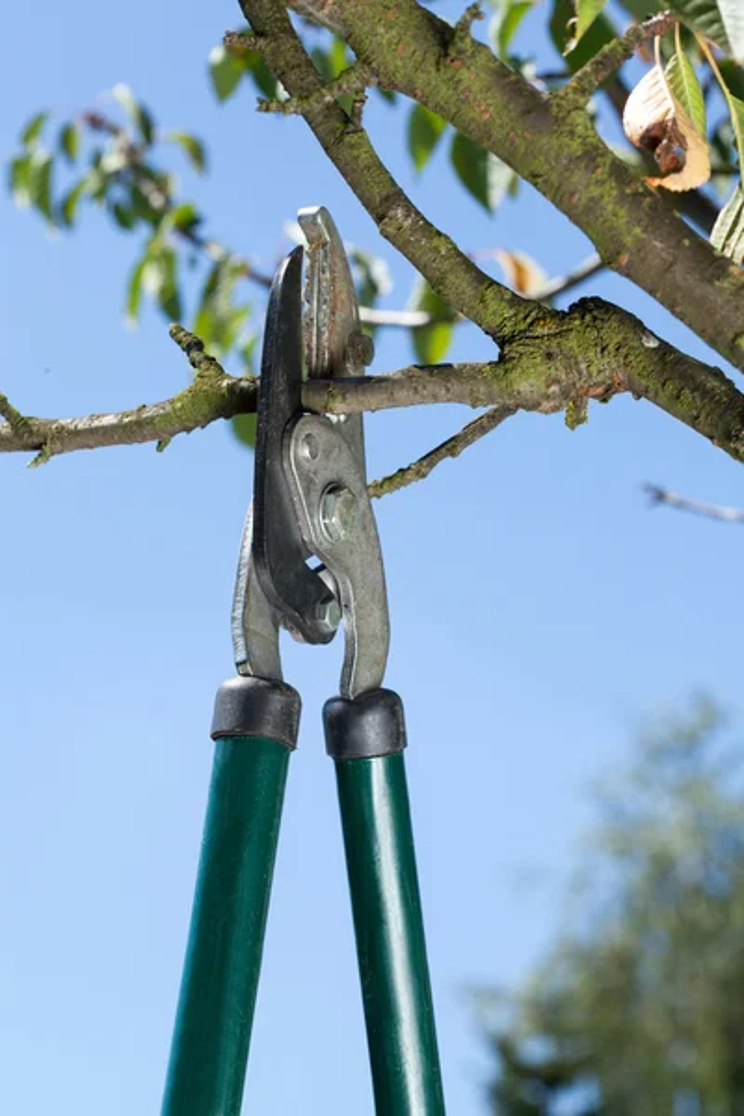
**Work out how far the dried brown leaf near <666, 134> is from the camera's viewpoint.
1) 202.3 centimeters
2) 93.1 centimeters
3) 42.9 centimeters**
2)

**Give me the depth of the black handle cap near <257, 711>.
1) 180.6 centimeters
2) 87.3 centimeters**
2)

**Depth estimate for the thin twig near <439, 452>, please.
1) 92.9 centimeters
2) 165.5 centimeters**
1)

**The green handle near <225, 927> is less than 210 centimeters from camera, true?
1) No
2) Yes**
2)

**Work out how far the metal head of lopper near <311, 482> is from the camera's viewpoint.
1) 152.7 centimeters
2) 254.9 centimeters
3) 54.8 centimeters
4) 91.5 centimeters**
4)

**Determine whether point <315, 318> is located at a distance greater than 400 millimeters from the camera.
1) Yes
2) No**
1)

